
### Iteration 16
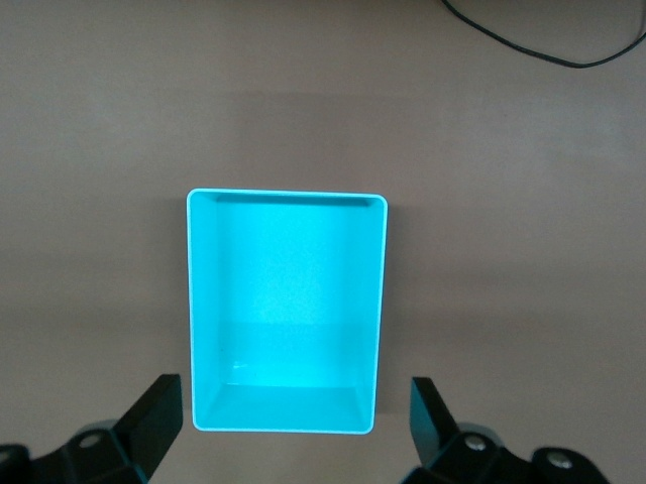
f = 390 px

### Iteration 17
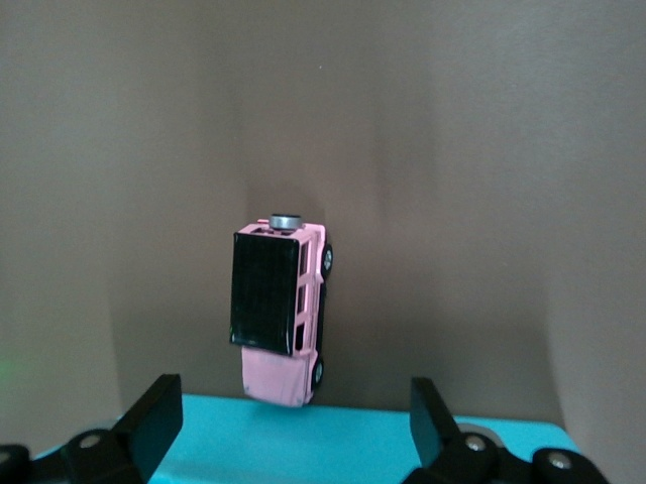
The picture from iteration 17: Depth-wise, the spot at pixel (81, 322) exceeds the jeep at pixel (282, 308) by 103 millimeters.
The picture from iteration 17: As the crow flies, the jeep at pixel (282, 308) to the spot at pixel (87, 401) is 229 millimeters.

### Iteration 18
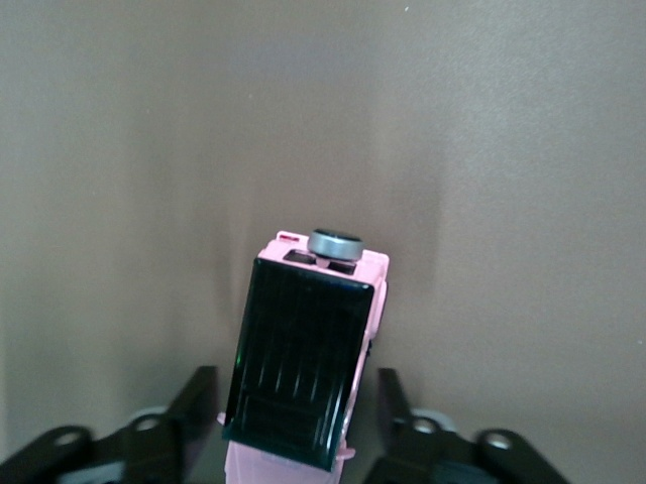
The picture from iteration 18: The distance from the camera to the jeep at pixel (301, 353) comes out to 128 millimeters.
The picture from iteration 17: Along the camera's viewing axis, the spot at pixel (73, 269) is 316 millimeters out.
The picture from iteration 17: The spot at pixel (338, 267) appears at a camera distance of 253 millimeters.
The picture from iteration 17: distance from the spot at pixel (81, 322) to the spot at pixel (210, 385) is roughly 127 millimeters
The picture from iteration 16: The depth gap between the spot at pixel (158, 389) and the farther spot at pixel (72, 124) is 405 millimeters.
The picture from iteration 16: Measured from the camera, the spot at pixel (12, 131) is 539 millimeters away.
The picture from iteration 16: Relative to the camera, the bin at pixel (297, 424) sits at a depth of 512 millimeters.
